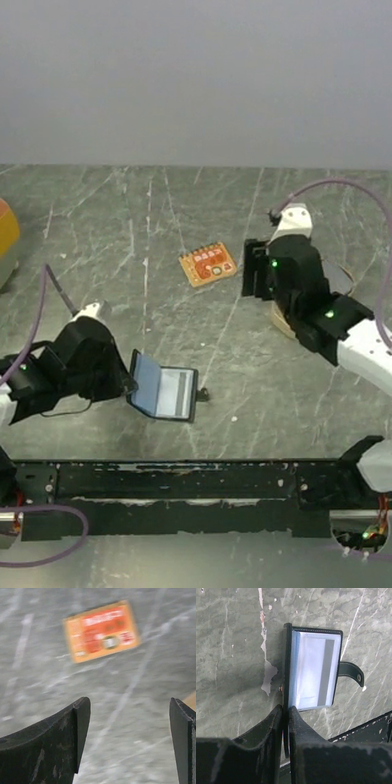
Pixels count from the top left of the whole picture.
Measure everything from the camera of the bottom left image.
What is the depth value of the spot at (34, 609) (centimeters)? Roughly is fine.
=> About 39 centimeters
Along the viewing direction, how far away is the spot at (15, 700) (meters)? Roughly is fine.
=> About 0.37 meters
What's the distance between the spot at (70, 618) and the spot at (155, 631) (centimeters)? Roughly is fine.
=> About 14 centimeters
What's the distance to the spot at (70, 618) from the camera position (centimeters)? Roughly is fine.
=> About 37 centimeters
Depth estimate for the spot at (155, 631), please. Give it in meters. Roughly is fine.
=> About 0.34 meters
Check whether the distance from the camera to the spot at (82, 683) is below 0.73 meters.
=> Yes
